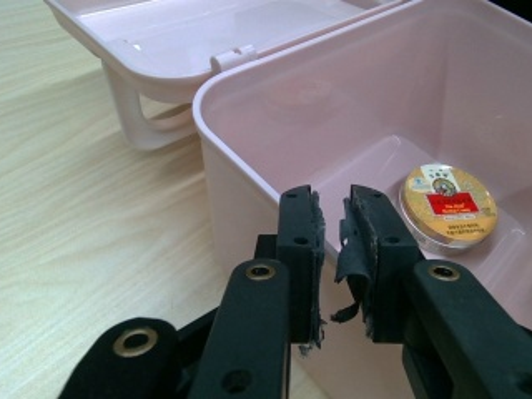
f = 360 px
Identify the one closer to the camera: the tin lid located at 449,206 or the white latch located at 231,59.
The white latch

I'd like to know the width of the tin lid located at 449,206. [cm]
Around 7cm

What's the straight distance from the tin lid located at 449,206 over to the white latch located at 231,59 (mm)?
Around 182mm

